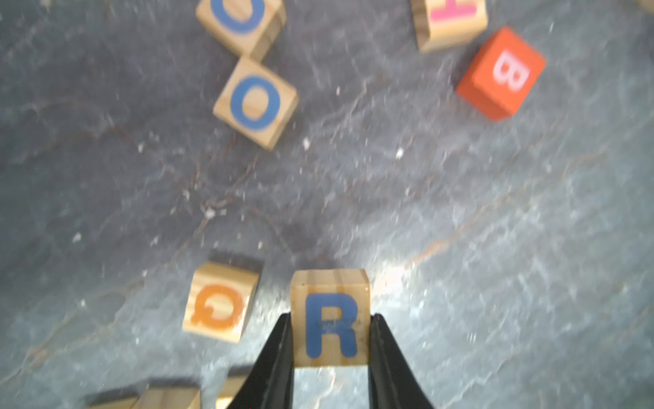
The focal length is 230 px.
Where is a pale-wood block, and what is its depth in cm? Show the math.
Pixel: (257, 101)
Edge pixels: (239, 130), (275, 74)
Span in pixels = √((275 - 239)² + (130 - 74)²) = 67 px
Real span ≈ 3.1 cm
Depth = focal length × real span / span in pixels = 230 × 3.1 / 67 = 10.6 cm
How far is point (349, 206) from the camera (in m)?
0.130
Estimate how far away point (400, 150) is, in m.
0.130
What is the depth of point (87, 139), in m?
0.120
